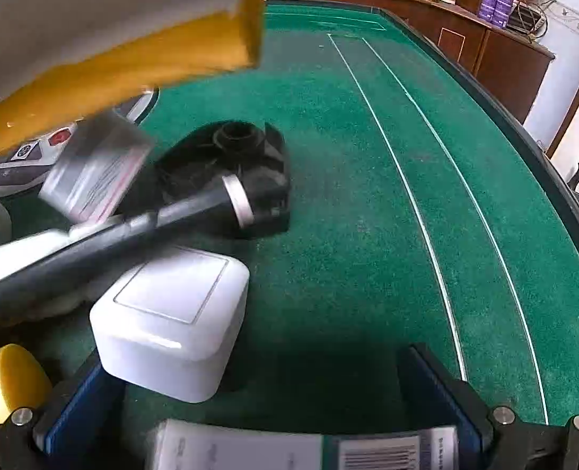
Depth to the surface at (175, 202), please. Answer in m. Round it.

0.11 m.

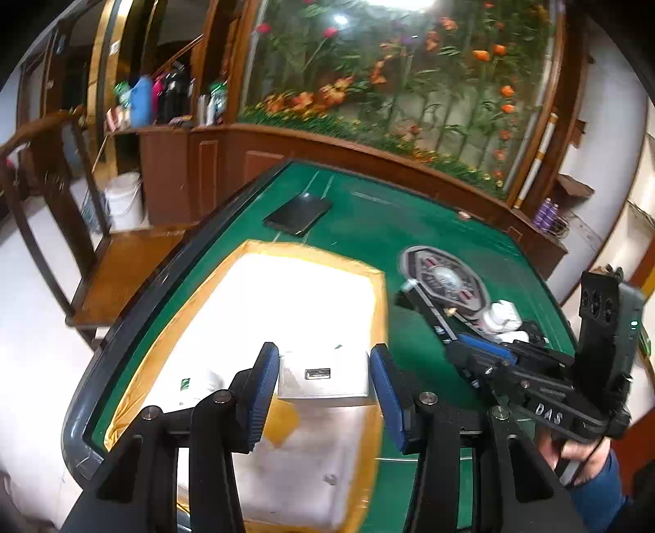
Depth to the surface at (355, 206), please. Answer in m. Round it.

0.54 m.

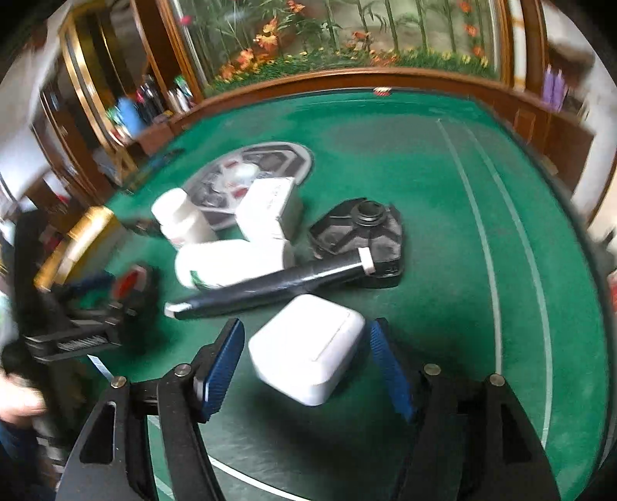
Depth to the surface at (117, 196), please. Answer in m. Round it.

0.41 m.

